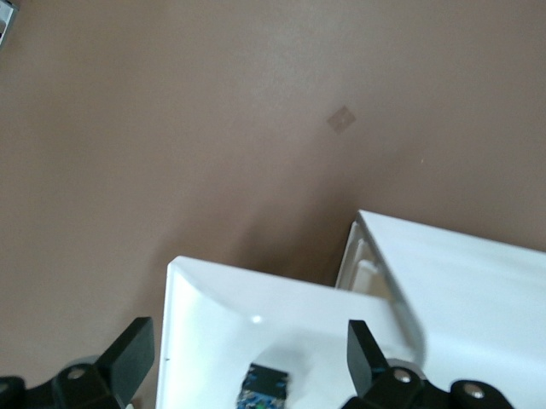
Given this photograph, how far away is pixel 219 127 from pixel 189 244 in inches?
6.75

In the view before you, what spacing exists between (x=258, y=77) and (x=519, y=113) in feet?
1.054

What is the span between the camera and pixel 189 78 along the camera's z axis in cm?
41.9

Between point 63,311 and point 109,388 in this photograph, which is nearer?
point 109,388

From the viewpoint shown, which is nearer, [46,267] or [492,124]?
[492,124]

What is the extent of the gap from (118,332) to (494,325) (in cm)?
52.1

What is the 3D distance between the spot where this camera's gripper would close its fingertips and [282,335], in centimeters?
9.8

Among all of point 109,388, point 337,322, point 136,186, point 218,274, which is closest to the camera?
point 109,388

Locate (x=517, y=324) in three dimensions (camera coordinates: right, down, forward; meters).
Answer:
(0.154, 0.075, 0.208)

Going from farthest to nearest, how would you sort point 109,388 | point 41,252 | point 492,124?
point 41,252, point 492,124, point 109,388

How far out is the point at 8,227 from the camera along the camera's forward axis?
49.6cm

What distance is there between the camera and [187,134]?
0.437 meters

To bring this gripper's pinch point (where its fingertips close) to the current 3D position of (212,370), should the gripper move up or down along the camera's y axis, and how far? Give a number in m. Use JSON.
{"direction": "down", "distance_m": 0.075}

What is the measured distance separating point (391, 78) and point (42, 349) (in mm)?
677

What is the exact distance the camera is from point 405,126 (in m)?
0.410

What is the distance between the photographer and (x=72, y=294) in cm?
51.5

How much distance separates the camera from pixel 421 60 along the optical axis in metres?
0.391

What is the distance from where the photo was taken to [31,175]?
471 millimetres

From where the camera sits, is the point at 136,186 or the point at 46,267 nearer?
the point at 136,186

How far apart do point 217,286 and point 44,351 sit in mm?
520

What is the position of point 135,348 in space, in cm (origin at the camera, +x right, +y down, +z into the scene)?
(-5.5, 5.6, 12.9)

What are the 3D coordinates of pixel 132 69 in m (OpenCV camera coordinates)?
(-0.184, -0.176, 0.423)

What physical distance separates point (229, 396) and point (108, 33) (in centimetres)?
44.0

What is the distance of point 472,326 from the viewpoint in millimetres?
191

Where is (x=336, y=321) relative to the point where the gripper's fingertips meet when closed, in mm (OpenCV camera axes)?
(48, 10, 34)

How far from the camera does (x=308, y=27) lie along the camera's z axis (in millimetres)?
393

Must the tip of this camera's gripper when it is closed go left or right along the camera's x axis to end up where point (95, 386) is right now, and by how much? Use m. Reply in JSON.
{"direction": "left", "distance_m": 0.044}
